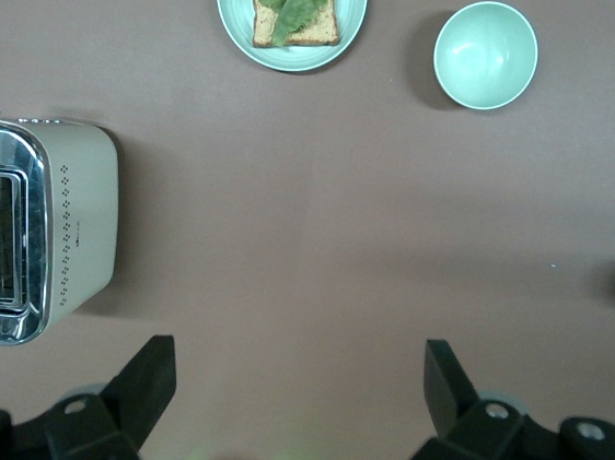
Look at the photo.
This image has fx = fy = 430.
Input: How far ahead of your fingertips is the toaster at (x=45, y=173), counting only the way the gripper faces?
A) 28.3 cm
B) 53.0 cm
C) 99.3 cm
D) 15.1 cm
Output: A) 28.3 cm
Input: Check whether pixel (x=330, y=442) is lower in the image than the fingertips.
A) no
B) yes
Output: B) yes
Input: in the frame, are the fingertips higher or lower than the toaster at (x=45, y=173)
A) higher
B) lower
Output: B) lower
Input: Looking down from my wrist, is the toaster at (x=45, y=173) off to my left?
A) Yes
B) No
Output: A) Yes
